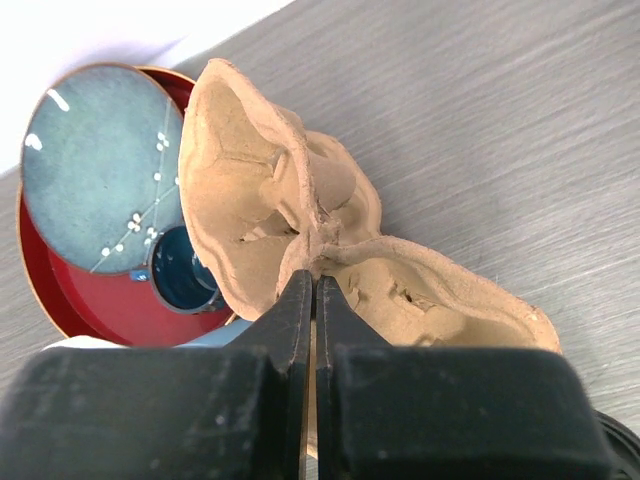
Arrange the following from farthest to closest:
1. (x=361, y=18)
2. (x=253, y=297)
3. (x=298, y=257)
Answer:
1. (x=361, y=18)
2. (x=253, y=297)
3. (x=298, y=257)

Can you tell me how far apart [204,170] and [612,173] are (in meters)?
0.301

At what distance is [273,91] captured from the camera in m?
0.374

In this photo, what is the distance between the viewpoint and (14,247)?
1.541 ft

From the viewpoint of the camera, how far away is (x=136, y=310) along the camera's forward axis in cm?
41.2

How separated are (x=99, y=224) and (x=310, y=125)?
0.249 m

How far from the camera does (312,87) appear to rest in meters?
0.363

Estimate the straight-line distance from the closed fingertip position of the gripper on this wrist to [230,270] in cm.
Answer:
5.0

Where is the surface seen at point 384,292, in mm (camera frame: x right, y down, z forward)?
(25, 21, 155)

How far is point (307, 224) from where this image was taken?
0.140 m

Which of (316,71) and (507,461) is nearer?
(507,461)

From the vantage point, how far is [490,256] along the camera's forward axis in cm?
32.2

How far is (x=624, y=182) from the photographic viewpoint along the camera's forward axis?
29.6 cm

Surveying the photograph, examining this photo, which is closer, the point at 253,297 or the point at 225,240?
the point at 253,297

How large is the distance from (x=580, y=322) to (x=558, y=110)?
0.169m

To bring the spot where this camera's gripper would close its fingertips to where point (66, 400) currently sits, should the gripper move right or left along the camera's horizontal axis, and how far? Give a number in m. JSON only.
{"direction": "left", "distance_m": 0.018}

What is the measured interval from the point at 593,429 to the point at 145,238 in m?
0.418

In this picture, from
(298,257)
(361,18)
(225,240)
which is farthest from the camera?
(361,18)

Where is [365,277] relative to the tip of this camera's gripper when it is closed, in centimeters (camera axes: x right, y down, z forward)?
(2.0, -0.3, 0.3)

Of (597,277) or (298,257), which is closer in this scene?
(298,257)

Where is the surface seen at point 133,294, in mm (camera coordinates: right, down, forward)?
(-199, 58, 413)

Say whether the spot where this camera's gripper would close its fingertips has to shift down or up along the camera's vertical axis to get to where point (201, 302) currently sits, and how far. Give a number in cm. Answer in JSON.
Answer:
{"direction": "down", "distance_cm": 3.8}

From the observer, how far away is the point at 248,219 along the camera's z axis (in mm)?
204

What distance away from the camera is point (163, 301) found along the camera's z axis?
33.4 centimetres

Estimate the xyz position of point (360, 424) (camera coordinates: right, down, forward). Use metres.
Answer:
(0.003, 0.015, 0.032)

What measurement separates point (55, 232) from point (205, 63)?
0.240 m

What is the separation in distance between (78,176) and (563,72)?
47.1 centimetres
